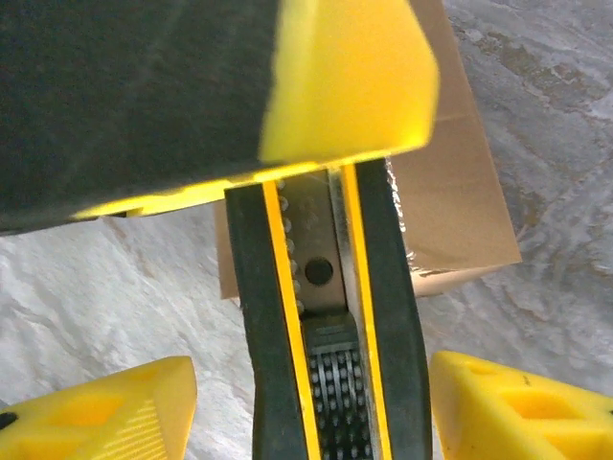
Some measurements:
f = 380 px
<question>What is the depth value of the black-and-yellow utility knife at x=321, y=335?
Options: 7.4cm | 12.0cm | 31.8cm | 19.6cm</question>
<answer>7.4cm</answer>
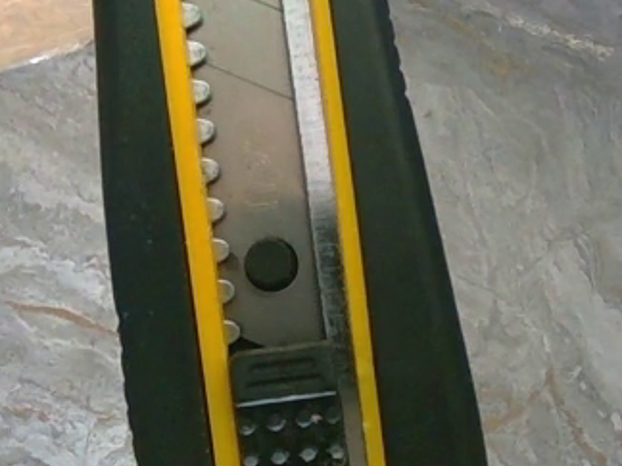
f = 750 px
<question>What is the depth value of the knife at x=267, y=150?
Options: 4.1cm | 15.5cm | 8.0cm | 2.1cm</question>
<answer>8.0cm</answer>
